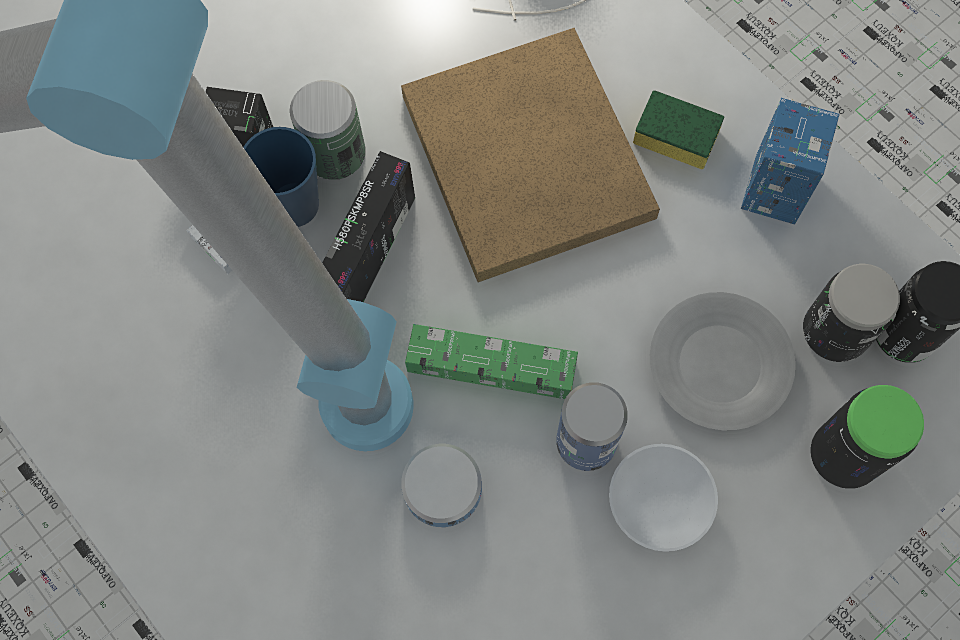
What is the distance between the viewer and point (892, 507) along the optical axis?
4.118 feet

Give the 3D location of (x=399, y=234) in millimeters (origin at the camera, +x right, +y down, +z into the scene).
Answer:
(-94, -100, 1371)

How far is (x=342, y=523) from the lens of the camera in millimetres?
1258

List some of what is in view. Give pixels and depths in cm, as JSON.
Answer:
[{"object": "jar", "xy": [867, 436], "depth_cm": 112.9}, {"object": "plate", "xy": [722, 361], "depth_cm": 130.9}]

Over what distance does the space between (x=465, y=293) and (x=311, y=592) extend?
0.37 m

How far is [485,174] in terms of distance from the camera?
136.3cm

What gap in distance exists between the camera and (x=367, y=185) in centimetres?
129.1

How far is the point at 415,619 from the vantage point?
4.014 feet

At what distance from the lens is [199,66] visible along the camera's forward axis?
4.760 feet

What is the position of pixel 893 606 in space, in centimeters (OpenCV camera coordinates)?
(67.9, 47.0, 192.7)

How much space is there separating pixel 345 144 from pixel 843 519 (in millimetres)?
682

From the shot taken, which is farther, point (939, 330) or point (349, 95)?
point (349, 95)

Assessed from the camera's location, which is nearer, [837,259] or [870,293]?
[870,293]

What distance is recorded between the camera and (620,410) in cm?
117.0

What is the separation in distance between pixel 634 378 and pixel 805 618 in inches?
12.15

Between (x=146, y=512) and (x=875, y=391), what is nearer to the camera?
(x=875, y=391)

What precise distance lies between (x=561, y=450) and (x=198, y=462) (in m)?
0.40

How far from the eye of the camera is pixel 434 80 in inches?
55.34
